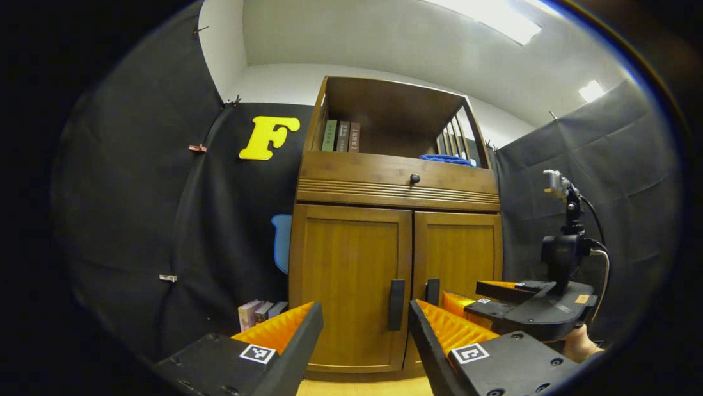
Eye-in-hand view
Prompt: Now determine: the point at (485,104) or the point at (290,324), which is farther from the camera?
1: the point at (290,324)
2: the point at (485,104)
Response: 2: the point at (485,104)

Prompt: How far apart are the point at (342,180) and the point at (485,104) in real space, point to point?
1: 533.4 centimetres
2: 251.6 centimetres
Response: 2: 251.6 centimetres

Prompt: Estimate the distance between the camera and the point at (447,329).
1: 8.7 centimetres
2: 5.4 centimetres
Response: 1: 8.7 centimetres

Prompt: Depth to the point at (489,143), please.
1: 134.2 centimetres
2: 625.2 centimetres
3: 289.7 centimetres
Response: 1: 134.2 centimetres

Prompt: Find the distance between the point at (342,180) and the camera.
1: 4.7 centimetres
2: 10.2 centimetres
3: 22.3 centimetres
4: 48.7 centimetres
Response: 4: 48.7 centimetres

